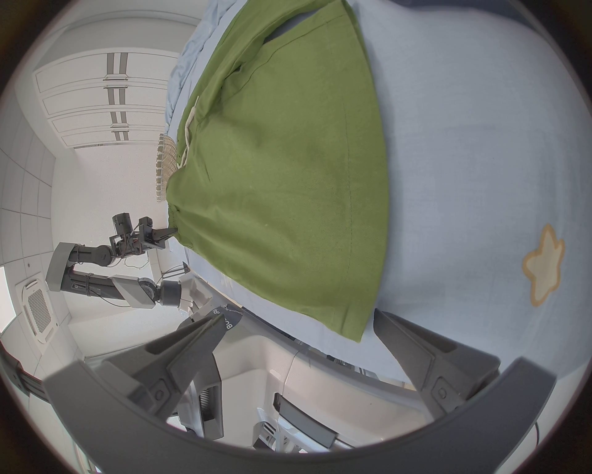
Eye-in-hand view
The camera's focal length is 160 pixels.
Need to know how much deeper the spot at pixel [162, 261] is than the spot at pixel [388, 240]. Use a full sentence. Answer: Along the optical axis, the spot at pixel [162, 261] is offset behind the spot at pixel [388, 240] by 2515mm.
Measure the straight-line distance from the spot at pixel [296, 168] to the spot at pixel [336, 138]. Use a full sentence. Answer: distance from the spot at pixel [296, 168] to the spot at pixel [336, 138] is roughly 38mm
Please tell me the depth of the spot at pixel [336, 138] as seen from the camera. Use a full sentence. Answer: The spot at pixel [336, 138] appears at a camera distance of 91mm.
